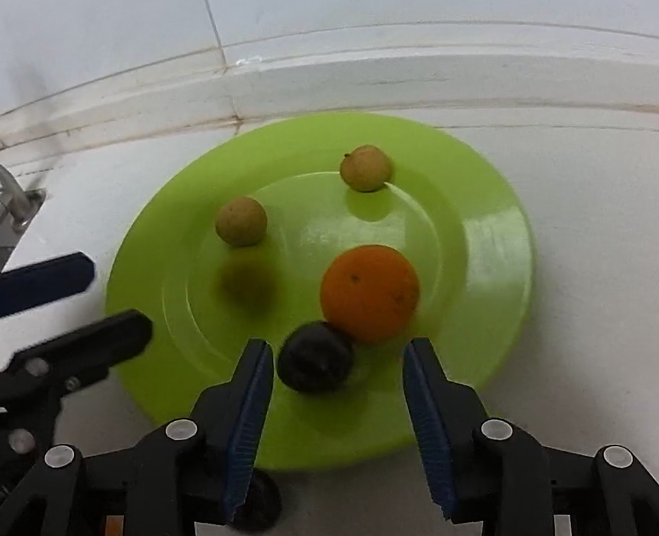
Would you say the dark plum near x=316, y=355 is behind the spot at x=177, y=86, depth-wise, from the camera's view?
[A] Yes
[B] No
[B]
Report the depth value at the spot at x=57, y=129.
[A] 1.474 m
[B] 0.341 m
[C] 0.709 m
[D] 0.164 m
[B]
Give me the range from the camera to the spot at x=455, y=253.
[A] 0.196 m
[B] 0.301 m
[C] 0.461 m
[A]
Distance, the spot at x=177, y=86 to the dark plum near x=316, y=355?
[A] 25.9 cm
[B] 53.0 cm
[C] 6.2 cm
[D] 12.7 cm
[A]
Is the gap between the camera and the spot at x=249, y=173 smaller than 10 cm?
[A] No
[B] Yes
[A]
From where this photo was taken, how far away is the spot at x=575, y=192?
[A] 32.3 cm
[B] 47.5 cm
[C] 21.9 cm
[C]
